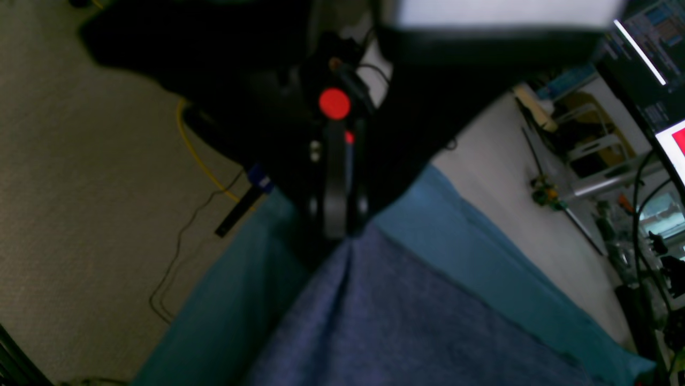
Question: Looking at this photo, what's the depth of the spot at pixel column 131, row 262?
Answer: 74.8 centimetres

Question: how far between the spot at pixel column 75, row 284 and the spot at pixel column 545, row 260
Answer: 94.8 centimetres

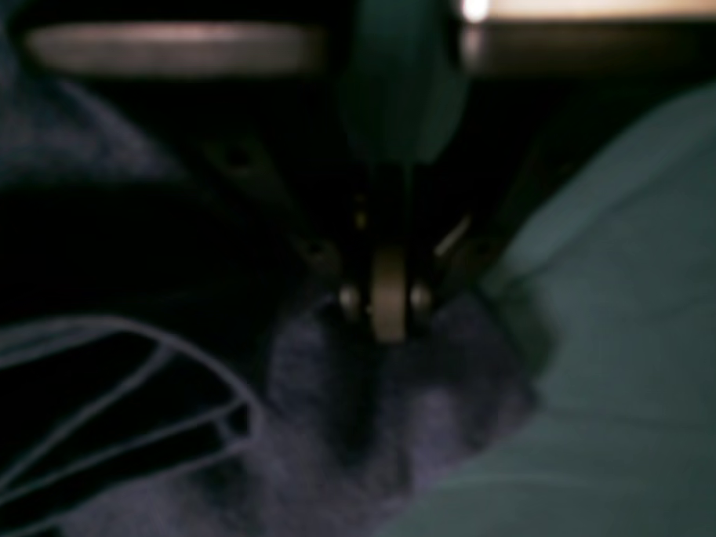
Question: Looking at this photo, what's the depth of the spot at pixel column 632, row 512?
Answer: 14.0 centimetres

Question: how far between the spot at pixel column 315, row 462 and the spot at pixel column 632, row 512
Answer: 11.2 centimetres

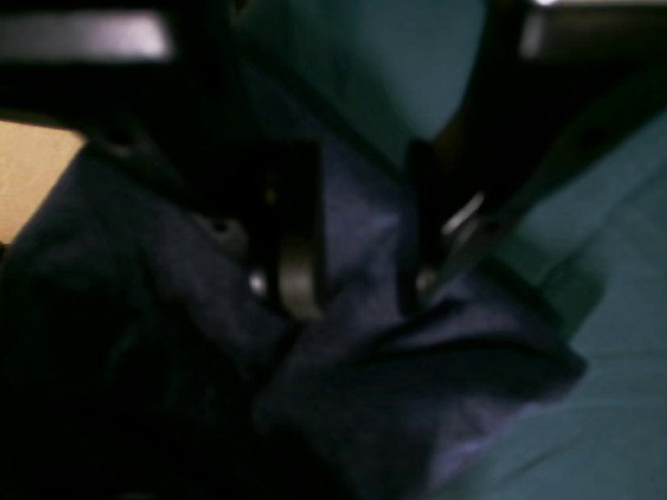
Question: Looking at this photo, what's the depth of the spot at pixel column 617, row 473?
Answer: 19.9 centimetres

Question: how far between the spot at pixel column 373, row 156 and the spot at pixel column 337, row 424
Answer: 12.1 centimetres

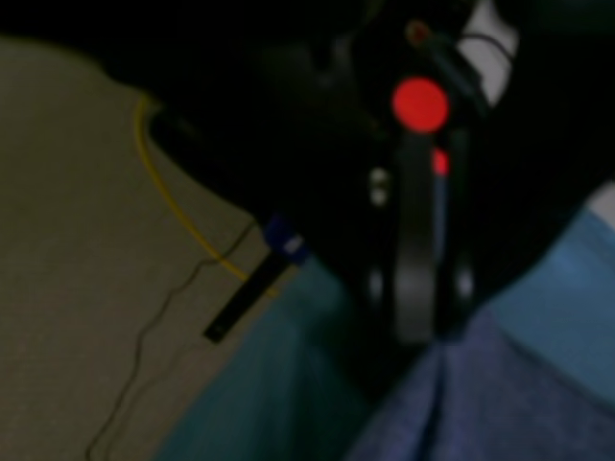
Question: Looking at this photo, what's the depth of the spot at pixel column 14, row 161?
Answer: 100.3 centimetres

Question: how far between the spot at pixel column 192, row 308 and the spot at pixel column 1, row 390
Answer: 27.3 centimetres

